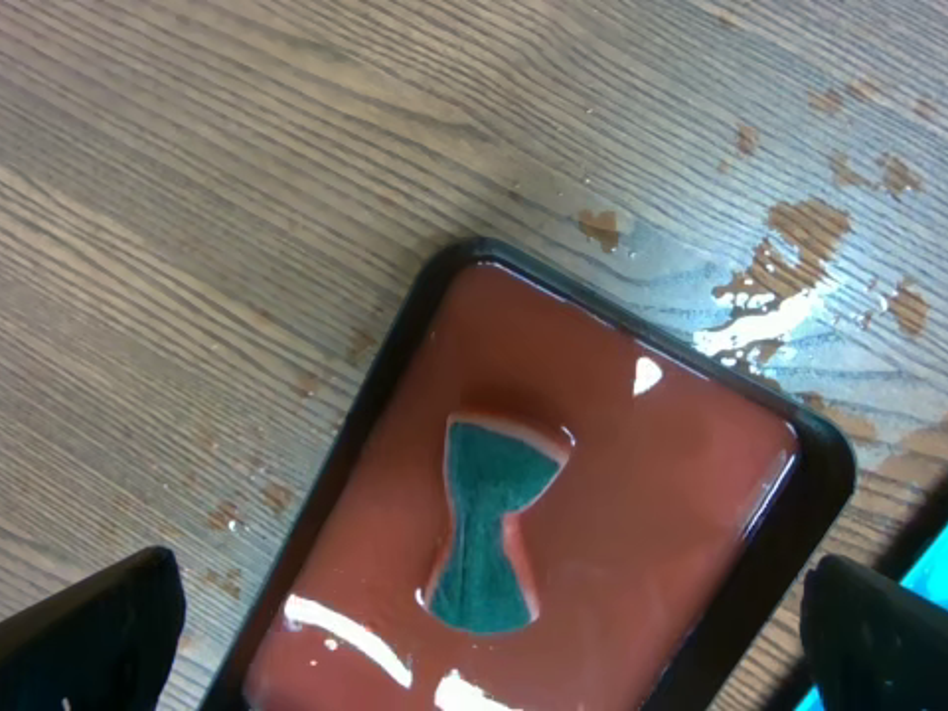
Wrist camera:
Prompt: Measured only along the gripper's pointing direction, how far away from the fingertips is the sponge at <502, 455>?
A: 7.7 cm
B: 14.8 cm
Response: B

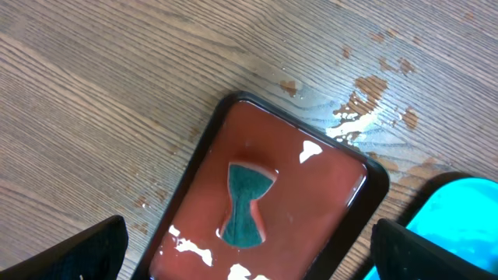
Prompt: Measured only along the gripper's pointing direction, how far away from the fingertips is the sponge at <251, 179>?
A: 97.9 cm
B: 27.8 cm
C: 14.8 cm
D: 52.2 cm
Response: C

